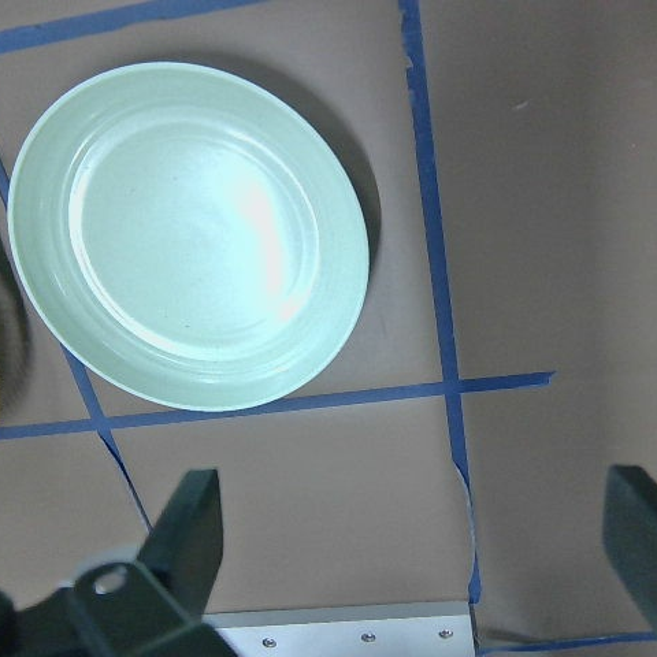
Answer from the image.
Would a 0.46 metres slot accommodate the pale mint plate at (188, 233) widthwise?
yes
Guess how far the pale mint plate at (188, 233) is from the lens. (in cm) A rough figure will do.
Close to 36 centimetres.
